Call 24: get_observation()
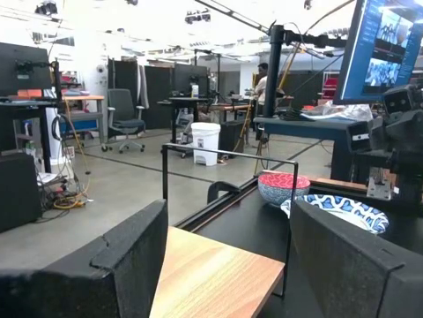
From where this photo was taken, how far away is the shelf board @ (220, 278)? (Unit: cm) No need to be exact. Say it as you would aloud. Thirty-five centimetres.
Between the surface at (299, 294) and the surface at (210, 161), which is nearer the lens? The surface at (299, 294).
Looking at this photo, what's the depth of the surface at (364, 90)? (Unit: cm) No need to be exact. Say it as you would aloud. One hundred five centimetres.
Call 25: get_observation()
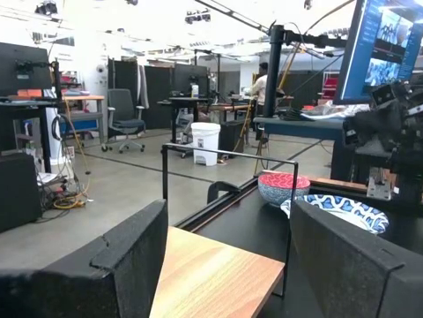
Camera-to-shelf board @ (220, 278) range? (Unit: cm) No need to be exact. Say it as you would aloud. Thirty-five centimetres.
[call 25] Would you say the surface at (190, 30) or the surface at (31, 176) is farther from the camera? The surface at (190, 30).
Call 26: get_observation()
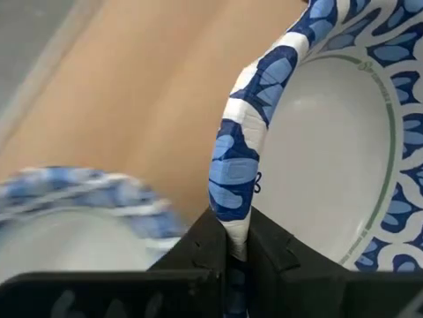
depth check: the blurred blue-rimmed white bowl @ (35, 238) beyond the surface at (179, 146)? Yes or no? No.
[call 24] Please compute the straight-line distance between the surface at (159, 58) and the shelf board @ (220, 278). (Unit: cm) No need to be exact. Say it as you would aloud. Six hundred one centimetres.
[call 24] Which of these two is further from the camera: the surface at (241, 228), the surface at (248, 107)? The surface at (248, 107).
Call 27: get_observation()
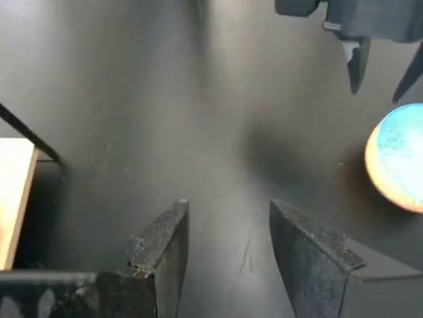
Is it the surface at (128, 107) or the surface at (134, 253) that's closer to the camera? The surface at (134, 253).
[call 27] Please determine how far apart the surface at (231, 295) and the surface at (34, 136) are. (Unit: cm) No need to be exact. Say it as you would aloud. Twenty-six centimetres.
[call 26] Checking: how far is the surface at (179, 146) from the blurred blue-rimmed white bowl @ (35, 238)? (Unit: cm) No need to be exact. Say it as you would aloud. Fourteen centimetres.
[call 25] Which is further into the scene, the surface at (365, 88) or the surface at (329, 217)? The surface at (365, 88).
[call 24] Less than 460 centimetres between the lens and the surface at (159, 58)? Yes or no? No.
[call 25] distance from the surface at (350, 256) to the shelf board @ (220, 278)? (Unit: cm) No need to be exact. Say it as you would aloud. Thirty centimetres.
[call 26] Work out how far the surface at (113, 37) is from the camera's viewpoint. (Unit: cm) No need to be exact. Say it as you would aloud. Twenty-eight centimetres.
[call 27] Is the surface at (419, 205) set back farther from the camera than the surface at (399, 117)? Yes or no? No.
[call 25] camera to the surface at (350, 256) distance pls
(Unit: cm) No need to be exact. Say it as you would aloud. Seven centimetres.
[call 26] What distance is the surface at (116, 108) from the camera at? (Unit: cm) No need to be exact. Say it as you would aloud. Twenty-six centimetres.
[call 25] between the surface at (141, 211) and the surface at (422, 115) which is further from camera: The surface at (422, 115).
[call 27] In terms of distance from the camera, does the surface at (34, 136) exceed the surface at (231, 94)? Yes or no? No.
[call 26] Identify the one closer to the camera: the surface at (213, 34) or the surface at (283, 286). The surface at (283, 286).
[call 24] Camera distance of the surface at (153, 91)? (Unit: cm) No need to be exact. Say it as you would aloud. Five hundred seventy-seven centimetres.
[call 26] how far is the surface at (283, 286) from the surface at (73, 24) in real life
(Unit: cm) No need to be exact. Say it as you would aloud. Thirty-two centimetres.
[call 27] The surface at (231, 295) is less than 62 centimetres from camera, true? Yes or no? Yes.
